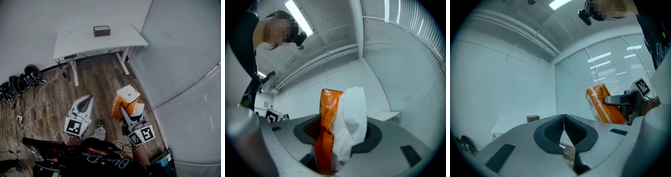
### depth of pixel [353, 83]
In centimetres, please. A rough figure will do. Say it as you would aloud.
one hundred seventy-four centimetres

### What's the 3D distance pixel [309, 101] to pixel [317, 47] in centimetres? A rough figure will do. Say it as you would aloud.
two hundred eighty-four centimetres

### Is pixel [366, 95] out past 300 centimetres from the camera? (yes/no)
no

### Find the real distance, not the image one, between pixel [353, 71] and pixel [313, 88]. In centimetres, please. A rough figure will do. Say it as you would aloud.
one hundred eighty-one centimetres

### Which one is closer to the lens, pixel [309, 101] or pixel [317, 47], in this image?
pixel [309, 101]

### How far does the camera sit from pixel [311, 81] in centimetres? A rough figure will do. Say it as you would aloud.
two hundred forty-three centimetres

